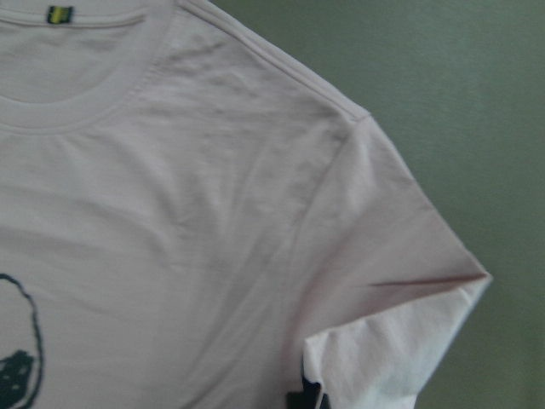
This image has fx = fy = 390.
**Question:** If you stretched a string from pixel (375,163) straight to pixel (60,159), how long would it be?
1: 18.6 centimeters
2: 12.6 centimeters
3: 27.5 centimeters
**Answer:** 1

**Question:** I want to know how far pixel (333,188) is from the camera.
1: 32.8 centimeters
2: 21.9 centimeters
3: 49.0 centimeters
**Answer:** 2

**Question:** Does pixel (226,59) sit beyond the 38 centimeters mark from the camera?
1: No
2: Yes
**Answer:** 1

**Question:** what is distance of pixel (60,159) to the camera
1: 38.2 centimeters
2: 23.7 centimeters
**Answer:** 2

**Question:** How far are pixel (146,255) and pixel (57,356) from each other?
1: 2.1 centimeters
2: 7.4 centimeters
3: 1.1 centimeters
4: 4.0 centimeters
**Answer:** 2

**Question:** What's the z-distance of pixel (375,163) from the camera?
1: 21.9 centimeters
2: 46.4 centimeters
3: 98.1 centimeters
**Answer:** 1

**Question:** How much is the distance from pixel (226,59) to pixel (23,192)?
1: 14.6 centimeters
2: 9.9 centimeters
3: 21.6 centimeters
**Answer:** 1

**Question:** What depth would a depth sensor at the camera report for pixel (146,255)?
1: 10.4 centimeters
2: 4.9 centimeters
3: 22.3 centimeters
**Answer:** 3

